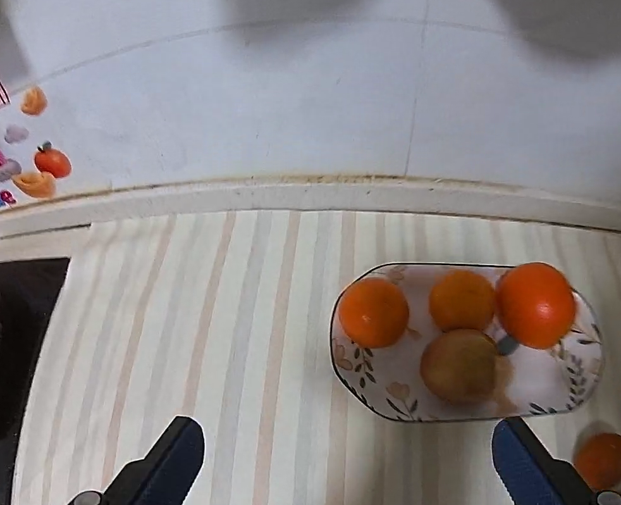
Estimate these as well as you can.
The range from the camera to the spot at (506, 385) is 31 cm.
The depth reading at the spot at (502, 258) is 40 cm.
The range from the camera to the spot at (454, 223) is 44 cm.
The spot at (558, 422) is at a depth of 29 cm.
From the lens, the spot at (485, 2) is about 25 cm away.
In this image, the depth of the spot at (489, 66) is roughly 30 cm.
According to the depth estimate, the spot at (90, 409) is 34 cm from the camera.
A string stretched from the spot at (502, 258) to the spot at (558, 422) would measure 19 cm.
